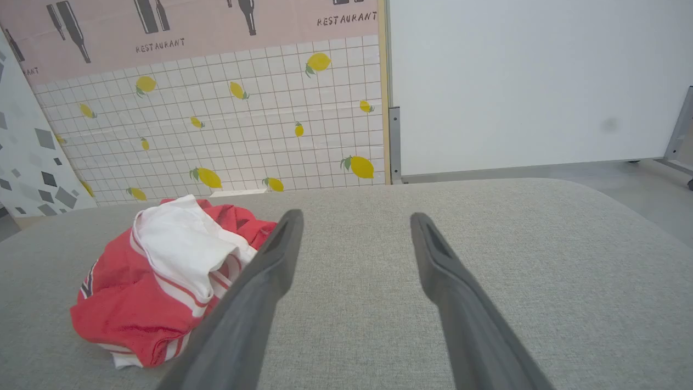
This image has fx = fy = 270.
The photo places the point at (360, 330) at a depth of 0.224m.
From the lens, the point at (648, 120) is about 0.996m away.
The camera sees the point at (287, 155) at a depth of 0.971m.
The photo places the point at (485, 166) at a depth of 1.130m.
Looking at the point at (437, 282) and the point at (45, 230), the one further back is the point at (45, 230).
The camera is separated from the point at (467, 124) by 1.054m.
The distance from the point at (648, 120) to the point at (360, 330) is 1.457m.
